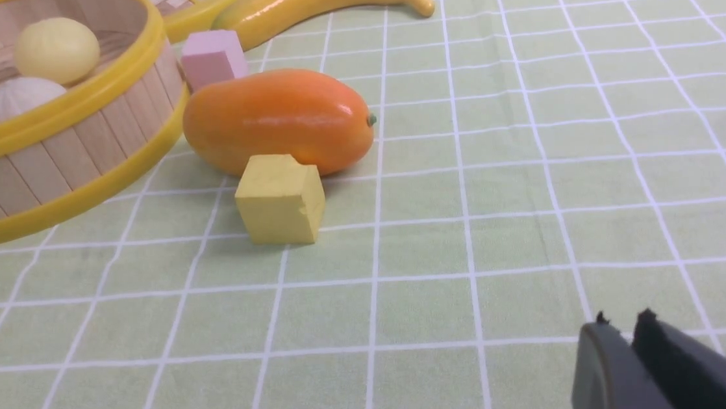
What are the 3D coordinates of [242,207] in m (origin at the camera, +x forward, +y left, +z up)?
(0.305, 0.062, -0.002)

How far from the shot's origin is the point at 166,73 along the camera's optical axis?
39.6 cm

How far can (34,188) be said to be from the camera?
0.343 meters

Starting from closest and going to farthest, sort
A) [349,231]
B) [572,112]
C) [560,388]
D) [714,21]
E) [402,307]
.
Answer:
[560,388], [402,307], [349,231], [572,112], [714,21]

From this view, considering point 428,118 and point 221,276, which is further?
point 428,118

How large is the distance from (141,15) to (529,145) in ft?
0.942

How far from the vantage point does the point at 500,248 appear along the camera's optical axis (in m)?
0.296

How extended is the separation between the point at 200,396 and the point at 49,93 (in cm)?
20.5

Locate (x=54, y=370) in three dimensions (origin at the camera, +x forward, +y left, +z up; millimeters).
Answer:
(282, 145, -78)

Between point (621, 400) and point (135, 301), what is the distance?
0.272 metres

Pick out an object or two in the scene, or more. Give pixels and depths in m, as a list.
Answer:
- basket (59,155): 0.342 m

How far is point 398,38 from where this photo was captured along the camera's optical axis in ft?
1.549

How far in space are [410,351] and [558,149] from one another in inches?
6.32

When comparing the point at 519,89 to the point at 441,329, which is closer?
the point at 441,329

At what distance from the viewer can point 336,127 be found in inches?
12.62

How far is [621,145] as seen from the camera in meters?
0.339

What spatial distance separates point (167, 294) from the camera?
30.7cm

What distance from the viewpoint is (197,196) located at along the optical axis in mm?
362
